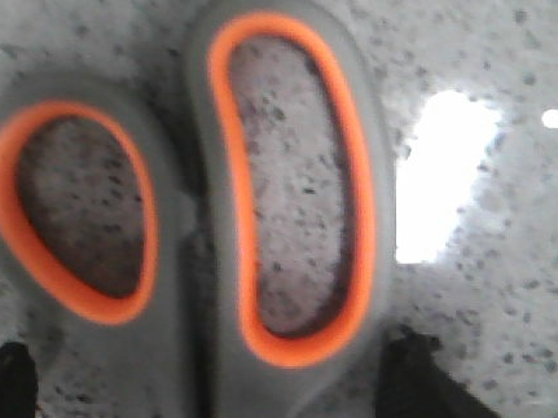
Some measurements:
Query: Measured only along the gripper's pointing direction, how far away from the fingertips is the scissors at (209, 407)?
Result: 0.4in.
